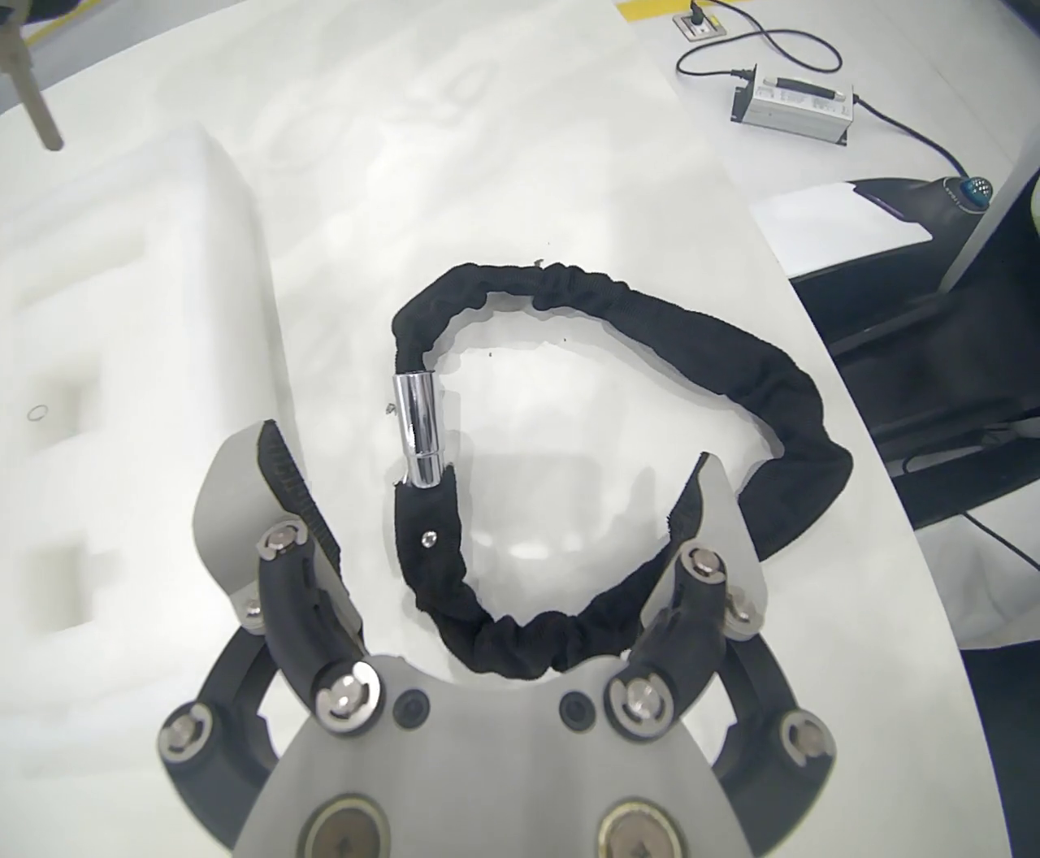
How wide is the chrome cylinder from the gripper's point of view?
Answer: 1.7 cm
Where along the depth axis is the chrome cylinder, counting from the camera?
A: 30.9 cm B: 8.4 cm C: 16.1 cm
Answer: C
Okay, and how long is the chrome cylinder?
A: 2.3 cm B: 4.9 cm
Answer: B
